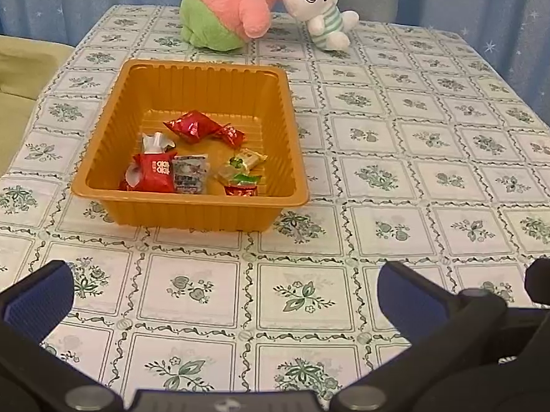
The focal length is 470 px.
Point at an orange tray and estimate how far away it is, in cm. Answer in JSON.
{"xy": [190, 78], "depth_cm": 61.3}
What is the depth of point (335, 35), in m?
0.79
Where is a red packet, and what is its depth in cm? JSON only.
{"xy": [153, 172], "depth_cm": 45.8}
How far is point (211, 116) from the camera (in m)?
0.63
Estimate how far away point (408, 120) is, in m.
0.64
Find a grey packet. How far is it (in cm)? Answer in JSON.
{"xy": [190, 174], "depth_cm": 49.3}
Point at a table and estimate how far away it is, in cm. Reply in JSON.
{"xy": [426, 156], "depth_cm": 57.5}
